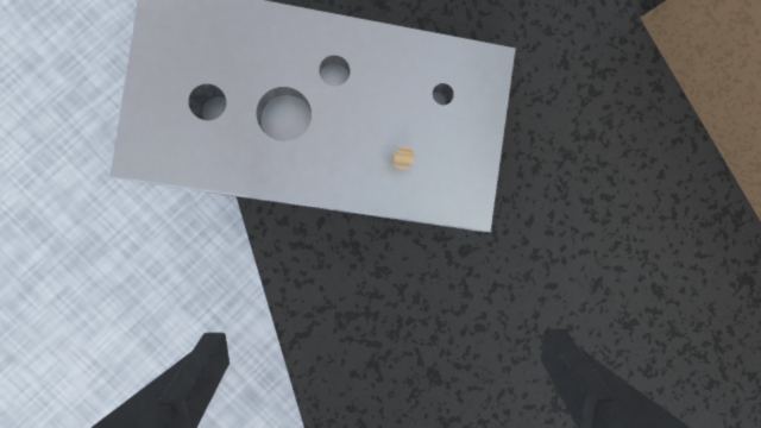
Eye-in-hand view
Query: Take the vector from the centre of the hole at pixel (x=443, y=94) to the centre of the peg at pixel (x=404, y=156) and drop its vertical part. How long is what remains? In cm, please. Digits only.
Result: 2.8
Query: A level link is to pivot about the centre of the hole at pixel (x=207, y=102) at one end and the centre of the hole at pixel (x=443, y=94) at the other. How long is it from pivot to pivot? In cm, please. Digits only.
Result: 8.0
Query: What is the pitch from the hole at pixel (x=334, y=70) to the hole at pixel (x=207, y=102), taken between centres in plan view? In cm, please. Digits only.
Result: 4.4
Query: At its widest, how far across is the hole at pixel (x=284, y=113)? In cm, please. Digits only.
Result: 1.8
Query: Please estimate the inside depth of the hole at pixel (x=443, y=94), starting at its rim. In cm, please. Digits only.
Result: 1.1
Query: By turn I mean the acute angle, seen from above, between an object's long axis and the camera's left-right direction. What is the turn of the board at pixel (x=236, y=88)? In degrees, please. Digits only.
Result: 8
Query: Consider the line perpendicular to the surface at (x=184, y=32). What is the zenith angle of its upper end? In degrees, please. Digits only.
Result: 0
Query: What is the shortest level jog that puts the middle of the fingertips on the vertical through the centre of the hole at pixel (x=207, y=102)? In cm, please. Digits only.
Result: 9.0
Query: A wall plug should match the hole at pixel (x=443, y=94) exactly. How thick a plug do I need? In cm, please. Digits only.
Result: 0.8
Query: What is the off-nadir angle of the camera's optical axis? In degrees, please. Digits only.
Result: 6
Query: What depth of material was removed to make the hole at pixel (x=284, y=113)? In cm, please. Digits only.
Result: 1.0
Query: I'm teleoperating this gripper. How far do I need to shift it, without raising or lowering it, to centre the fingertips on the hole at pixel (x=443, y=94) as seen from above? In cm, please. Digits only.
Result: 8.1
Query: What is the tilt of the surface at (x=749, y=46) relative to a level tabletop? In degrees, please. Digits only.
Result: 90
